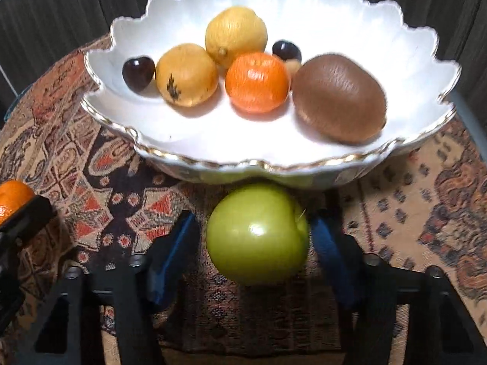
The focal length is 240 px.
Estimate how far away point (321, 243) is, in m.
0.094
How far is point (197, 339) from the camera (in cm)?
8.8
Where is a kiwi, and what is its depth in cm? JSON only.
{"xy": [337, 97], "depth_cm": 12.0}
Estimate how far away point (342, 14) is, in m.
0.216
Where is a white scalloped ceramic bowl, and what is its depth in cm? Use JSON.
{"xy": [206, 143], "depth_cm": 15.4}
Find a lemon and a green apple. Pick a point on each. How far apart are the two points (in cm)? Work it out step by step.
Lemon: at (236, 32), depth: about 16.2 cm
Green apple: at (257, 234), depth: about 8.4 cm
Difference across the image: about 12.3 cm
Depth difference = 16.2 - 8.4 = 7.8 cm
Straight-line distance = sqrt(difference across the image^2 + depth difference^2) = sqrt(12.3^2 + 7.8^2) = 14.6 cm
